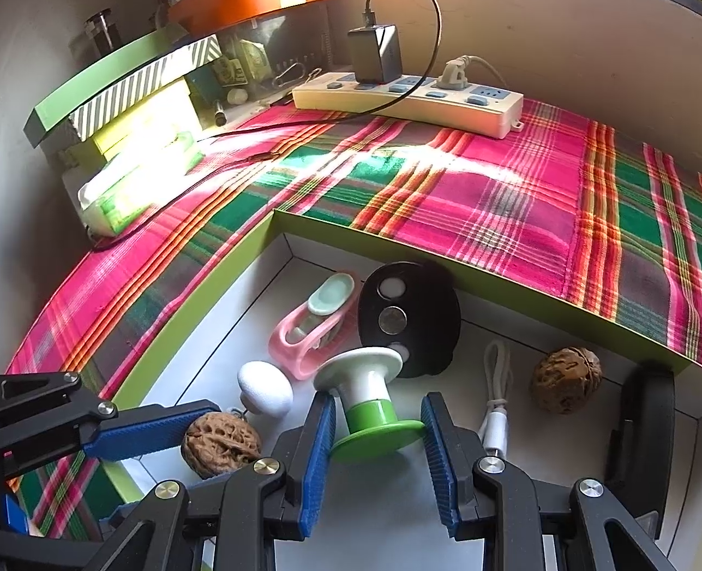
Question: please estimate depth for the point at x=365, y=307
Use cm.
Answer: The point at x=365, y=307 sits about 13.2 centimeters away.

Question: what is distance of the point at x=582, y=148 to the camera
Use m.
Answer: The camera is 0.231 meters from the point at x=582, y=148.

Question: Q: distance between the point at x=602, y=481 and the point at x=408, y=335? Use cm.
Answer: About 9.9 centimeters.

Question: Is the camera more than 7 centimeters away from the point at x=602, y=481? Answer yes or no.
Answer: Yes

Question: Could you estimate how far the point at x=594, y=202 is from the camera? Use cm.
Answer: Roughly 18.4 centimeters.

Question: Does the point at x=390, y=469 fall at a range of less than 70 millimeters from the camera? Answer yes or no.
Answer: No

